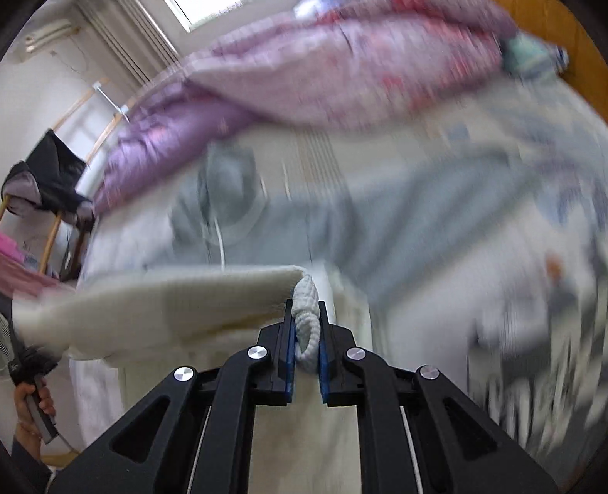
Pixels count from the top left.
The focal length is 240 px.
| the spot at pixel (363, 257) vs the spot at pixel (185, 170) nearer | The spot at pixel (363, 257). |
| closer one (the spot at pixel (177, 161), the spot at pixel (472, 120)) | The spot at pixel (472, 120). |
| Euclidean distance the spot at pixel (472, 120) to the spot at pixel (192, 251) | 72.0cm. |
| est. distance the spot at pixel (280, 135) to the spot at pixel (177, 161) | 32.7cm. |
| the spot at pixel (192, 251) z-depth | 47.2cm. |
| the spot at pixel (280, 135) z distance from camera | 54.3cm. |
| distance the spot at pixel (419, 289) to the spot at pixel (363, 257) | 9.8cm. |
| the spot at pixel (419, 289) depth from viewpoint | 30.5cm. |
